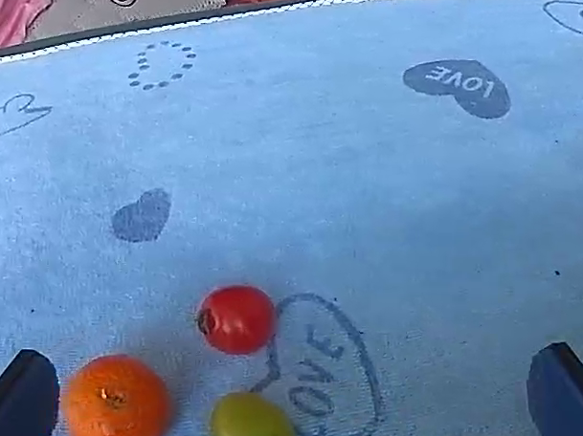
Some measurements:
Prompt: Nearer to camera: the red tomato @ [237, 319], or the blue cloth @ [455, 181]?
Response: red tomato

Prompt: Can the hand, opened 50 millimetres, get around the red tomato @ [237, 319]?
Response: Yes

